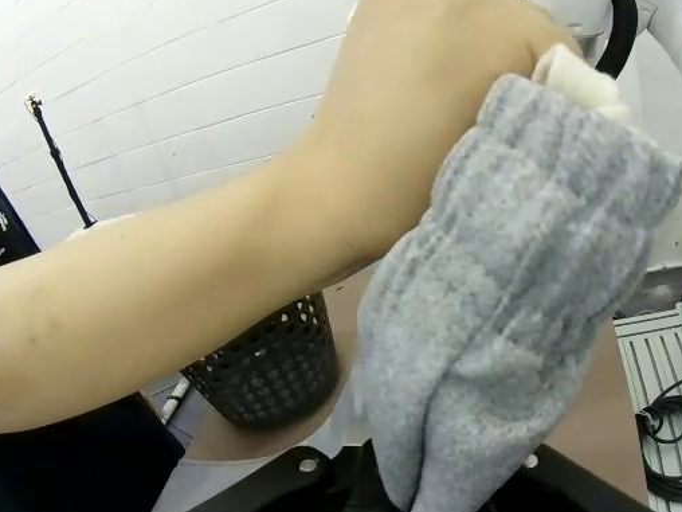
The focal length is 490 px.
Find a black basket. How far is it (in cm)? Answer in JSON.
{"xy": [274, 375], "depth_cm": 56.3}
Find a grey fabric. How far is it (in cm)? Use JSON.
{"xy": [483, 311], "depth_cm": 7.0}
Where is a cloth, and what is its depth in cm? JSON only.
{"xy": [74, 485], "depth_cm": 47.7}
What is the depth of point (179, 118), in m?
2.04
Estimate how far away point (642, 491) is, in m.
0.38
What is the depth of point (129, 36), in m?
1.90
